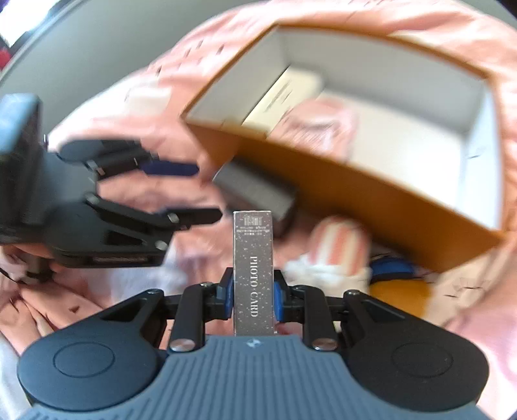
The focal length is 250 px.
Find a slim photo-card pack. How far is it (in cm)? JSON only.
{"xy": [254, 271], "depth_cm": 11.2}
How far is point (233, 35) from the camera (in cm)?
34.5
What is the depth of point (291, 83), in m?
0.28
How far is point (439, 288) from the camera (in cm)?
17.5
